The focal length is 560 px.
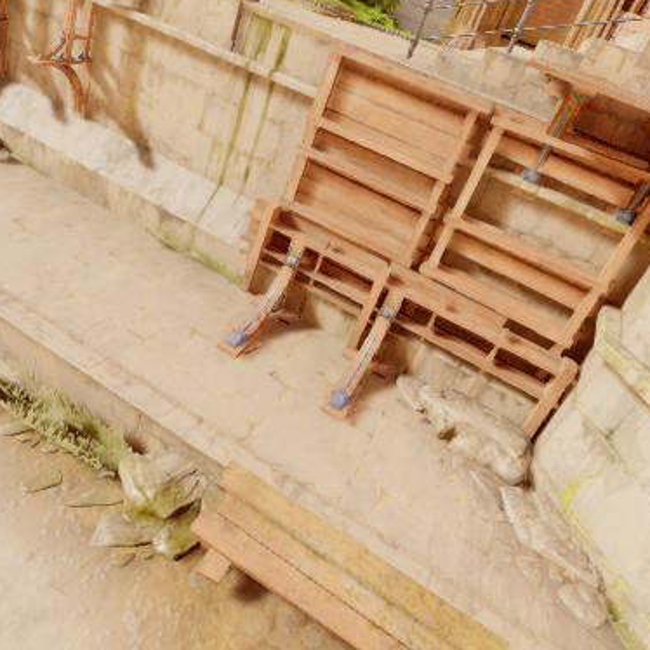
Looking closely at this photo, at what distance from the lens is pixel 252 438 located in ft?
19.1

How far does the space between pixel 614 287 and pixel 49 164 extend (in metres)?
8.13

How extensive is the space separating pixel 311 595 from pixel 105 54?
24.2ft

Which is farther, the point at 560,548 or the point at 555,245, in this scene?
the point at 555,245

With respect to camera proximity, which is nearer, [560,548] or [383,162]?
[560,548]

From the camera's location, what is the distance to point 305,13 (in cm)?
839

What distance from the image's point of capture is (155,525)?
5.38 meters

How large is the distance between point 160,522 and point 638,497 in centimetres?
435

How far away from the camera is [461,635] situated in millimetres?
5036

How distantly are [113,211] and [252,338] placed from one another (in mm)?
3268

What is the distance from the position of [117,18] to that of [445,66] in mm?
4739

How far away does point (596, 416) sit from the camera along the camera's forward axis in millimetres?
5915

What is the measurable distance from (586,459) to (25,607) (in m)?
5.24

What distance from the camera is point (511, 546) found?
5.96 meters

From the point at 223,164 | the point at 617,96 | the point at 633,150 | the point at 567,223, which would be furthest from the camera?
the point at 223,164

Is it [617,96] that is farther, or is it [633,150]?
[633,150]

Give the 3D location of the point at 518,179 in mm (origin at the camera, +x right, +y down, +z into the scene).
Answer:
(2165, -1655, 6153)

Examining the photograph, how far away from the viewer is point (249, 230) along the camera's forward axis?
761 cm

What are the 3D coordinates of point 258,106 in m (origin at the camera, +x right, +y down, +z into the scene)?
(-0.90, -2.93, 7.04)

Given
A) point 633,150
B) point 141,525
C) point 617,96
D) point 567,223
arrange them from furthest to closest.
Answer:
point 567,223, point 633,150, point 141,525, point 617,96

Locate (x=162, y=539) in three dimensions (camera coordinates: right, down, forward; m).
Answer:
(-1.46, 1.85, 5.26)

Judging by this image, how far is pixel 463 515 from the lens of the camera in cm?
605

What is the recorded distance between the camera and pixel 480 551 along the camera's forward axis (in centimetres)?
577
